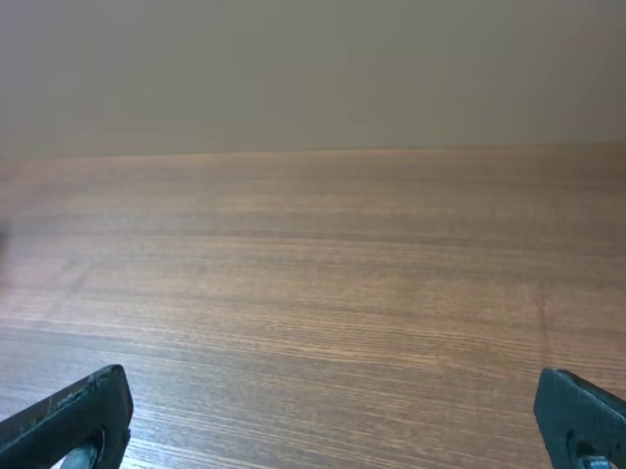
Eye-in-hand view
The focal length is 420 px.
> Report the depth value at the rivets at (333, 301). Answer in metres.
I can't spot any rivets.
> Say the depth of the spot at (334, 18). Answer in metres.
Approximately 0.525 m
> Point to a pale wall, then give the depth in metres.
(347, 65), 0.556 m
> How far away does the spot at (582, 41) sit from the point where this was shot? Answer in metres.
Approximately 0.465 m
